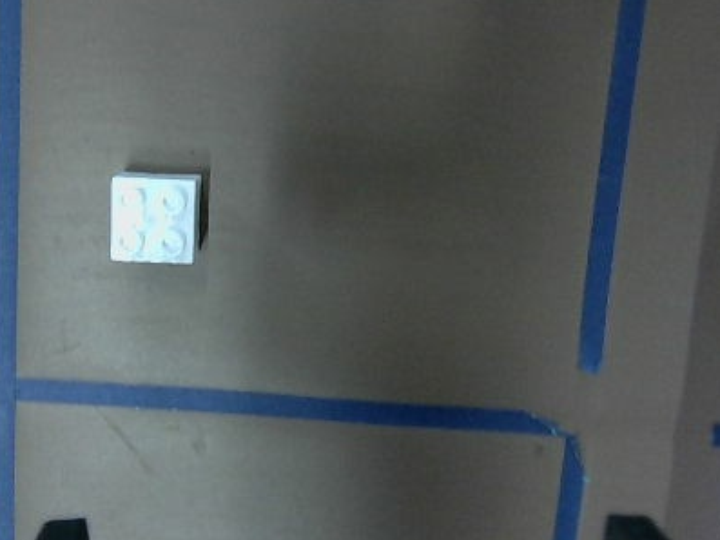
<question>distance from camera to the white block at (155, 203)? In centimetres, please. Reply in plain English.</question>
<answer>In this image, the depth of the white block at (155, 203) is roughly 32.1 centimetres.</answer>
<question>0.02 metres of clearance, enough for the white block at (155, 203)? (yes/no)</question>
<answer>No.</answer>
